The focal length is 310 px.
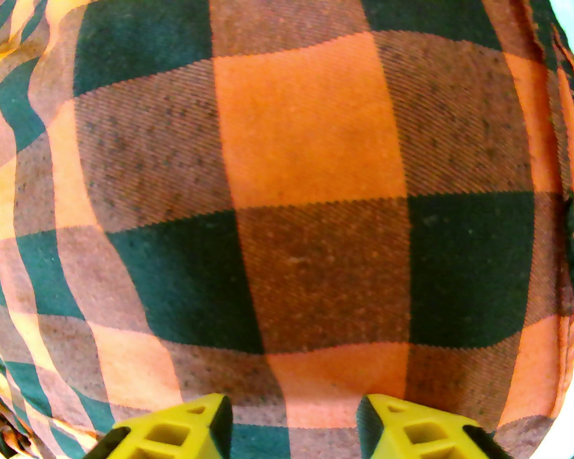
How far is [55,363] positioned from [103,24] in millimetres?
149

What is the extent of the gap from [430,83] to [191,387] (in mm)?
118

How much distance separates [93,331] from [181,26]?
0.367 feet

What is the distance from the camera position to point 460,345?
77 mm

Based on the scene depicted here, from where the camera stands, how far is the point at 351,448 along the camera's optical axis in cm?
8.8

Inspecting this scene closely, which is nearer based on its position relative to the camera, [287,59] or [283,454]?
[287,59]

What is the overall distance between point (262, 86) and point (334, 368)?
81mm

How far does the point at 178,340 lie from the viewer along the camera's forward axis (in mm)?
89

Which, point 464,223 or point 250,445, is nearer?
point 464,223

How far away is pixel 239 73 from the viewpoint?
72mm

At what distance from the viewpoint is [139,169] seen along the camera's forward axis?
78 mm

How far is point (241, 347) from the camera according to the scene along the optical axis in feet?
0.281

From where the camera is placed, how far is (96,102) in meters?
0.075

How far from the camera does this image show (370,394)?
0.082 m

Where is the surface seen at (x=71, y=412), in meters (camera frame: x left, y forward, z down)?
(0.119, 0.109, 0.099)

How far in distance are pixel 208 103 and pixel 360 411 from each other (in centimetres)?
10.3

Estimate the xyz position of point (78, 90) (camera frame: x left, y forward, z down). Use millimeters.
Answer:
(70, 75, -48)

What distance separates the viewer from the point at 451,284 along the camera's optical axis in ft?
0.245

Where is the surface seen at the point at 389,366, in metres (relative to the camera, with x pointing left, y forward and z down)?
(-0.031, 0.081, 0.041)
